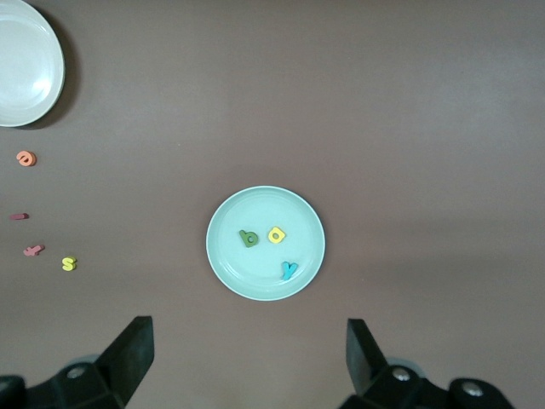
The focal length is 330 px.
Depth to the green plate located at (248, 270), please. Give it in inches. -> 23 inches.
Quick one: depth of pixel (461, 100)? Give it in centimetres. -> 53 centimetres.
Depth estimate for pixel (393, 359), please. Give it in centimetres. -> 60 centimetres.
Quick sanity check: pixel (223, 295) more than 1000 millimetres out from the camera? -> No.
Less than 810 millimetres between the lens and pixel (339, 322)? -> Yes.
